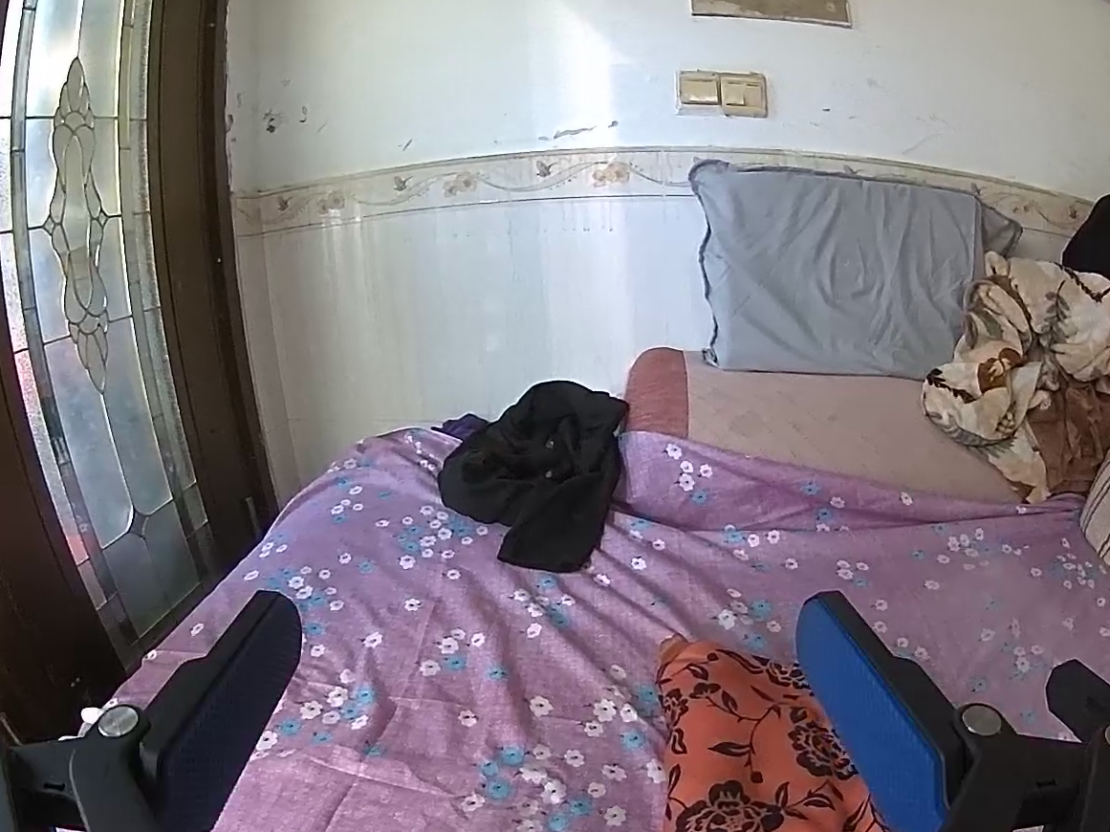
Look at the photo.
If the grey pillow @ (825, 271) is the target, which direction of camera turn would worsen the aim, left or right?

Left.

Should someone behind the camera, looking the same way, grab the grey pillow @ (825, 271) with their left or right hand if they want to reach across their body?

Left.

